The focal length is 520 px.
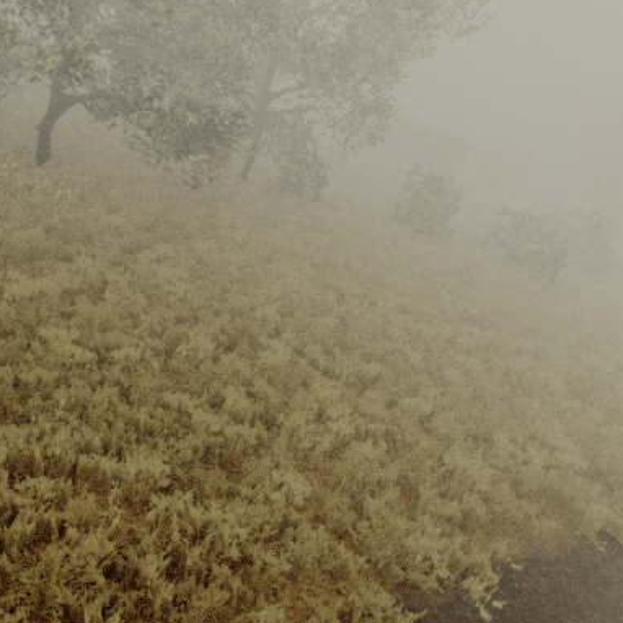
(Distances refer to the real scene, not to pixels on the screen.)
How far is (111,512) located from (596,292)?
24882 millimetres

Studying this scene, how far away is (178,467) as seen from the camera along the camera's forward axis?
246 inches

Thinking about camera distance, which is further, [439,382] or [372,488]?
[439,382]

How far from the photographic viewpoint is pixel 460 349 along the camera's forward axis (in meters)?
13.4

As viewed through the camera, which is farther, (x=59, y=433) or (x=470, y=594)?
(x=470, y=594)

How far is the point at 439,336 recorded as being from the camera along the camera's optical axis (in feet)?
43.8

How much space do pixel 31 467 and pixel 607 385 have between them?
45.7ft

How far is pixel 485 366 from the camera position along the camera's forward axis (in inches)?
455

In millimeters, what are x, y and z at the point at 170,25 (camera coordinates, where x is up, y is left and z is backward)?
(9504, 4713, -16579)

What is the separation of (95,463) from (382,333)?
7.53m

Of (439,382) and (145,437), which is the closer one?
(145,437)

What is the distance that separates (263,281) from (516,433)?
657cm

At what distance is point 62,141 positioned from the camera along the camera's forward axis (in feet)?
66.5

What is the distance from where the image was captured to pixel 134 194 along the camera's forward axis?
53.0 ft

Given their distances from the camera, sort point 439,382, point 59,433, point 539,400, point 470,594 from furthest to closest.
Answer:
point 539,400 > point 439,382 > point 470,594 > point 59,433

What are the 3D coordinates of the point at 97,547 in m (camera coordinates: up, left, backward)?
(-2.14, 1.96, -4.63)

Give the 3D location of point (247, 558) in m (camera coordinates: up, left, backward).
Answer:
(-2.68, 0.73, -5.72)

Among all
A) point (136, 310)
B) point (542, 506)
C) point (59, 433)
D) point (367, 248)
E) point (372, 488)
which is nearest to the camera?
point (59, 433)

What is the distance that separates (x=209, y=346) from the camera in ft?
27.5

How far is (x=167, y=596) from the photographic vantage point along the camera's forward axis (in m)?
4.64
